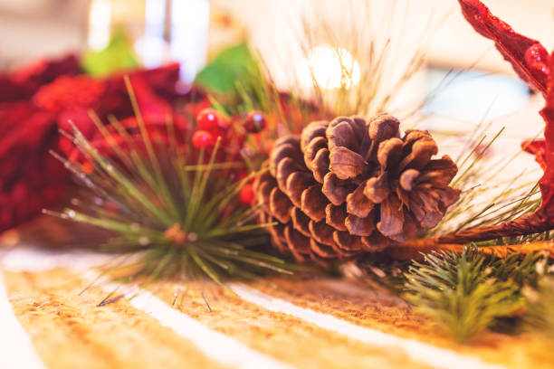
1. Is the berry cluster or is the pine cone at column 353, row 187 the farther one from the camera?
[A] the berry cluster [B] the pine cone
A
2. How far is the pine sprig at column 170, row 207 from where the picture was taken?
[A] 0.246 m [B] 0.508 m
A
3. What depth does the camera see the point at column 165, row 190 at?
[A] 0.407 m [B] 0.248 m
B
4. what depth is the point at column 427, row 165 at
[A] 0.116 m [B] 0.073 m [C] 0.295 m [D] 0.185 m
D
5. I'd like to know the distance between the point at column 427, row 165 and the pine sprig at column 170, row 207.
[A] 0.262 m [B] 0.105 m [C] 0.166 m [D] 0.415 m
B
6. From where the camera is, is the point at column 8, row 195 the more distant one compared to the point at column 273, row 206?
[A] No [B] Yes
B
7. Checking: how far is the berry cluster at column 228, row 137 from the pine cone at column 353, row 187?
[A] 0.042 m [B] 0.067 m
B
